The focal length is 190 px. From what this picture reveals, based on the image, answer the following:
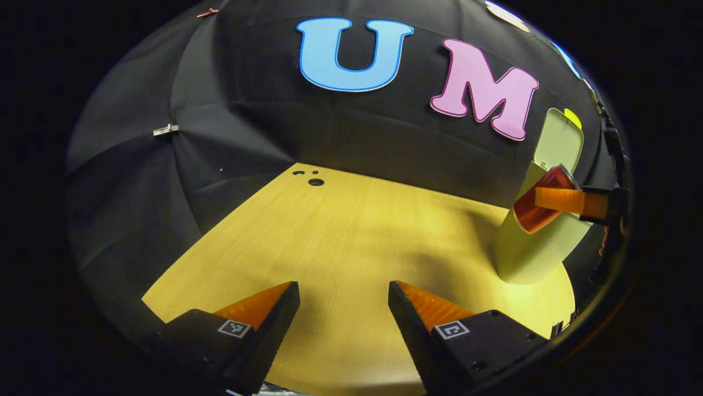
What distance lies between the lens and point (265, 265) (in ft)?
0.995

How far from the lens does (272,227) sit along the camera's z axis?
0.402 metres

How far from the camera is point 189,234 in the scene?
533 mm

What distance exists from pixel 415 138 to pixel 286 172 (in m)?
0.472

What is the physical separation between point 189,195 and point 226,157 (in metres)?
0.222

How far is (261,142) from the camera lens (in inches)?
24.89

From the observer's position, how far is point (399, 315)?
11.1cm

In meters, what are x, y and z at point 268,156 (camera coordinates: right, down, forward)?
(-0.316, -0.184, 0.668)

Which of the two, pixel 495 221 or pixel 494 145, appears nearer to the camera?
pixel 494 145

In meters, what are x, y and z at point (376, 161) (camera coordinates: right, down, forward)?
(0.086, -0.143, 0.637)

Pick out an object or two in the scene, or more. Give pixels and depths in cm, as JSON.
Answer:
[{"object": "table", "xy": [340, 231], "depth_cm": 43.1}]

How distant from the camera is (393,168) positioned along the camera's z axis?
0.642 metres

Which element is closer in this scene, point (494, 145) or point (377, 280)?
point (377, 280)

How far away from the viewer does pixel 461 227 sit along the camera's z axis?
50.8cm

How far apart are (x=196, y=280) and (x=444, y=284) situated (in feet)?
1.549

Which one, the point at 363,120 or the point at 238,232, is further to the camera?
the point at 363,120

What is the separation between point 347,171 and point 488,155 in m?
0.516

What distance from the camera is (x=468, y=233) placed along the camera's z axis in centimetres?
48.4
